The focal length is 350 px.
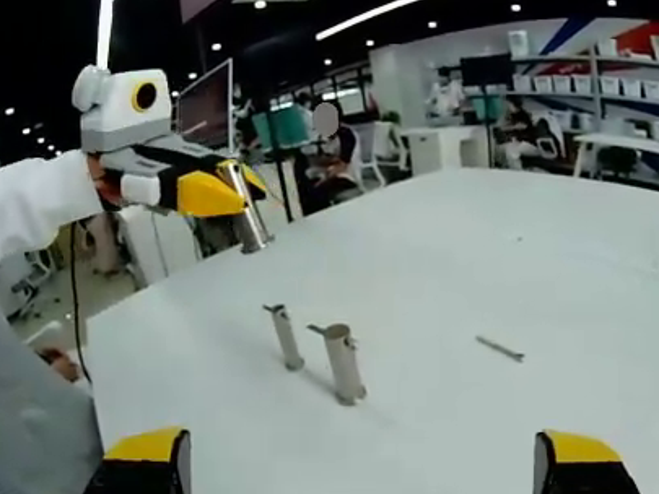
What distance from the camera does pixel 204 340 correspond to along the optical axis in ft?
1.25

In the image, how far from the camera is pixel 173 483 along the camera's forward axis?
98 millimetres

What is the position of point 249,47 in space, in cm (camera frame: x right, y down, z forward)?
(-49.1, -123.0, 183.9)

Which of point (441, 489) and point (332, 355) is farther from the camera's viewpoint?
point (332, 355)

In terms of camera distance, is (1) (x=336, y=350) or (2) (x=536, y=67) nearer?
(1) (x=336, y=350)

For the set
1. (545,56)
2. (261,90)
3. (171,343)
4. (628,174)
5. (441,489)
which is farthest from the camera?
(545,56)

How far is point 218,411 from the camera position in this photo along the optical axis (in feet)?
0.87

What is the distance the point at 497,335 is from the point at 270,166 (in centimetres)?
217.4

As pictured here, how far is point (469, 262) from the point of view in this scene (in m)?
0.44

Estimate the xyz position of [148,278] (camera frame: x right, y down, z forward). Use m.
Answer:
(-1.145, 0.175, 1.984)

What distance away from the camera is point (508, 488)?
149 millimetres

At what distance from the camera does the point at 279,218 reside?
232.8 centimetres

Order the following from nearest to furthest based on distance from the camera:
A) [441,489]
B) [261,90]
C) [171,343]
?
[441,489] → [171,343] → [261,90]

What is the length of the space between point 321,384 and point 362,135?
2.98 m

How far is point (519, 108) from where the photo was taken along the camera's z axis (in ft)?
14.52

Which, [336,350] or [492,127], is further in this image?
[492,127]

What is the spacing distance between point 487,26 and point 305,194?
4.54m

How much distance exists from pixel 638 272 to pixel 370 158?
103.65 inches

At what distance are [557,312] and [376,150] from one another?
118.01 inches

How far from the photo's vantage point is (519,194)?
730mm

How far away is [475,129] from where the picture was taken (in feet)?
11.84

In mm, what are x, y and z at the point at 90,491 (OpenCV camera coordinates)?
(-90, 85, 79)

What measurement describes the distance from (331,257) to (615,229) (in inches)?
19.99
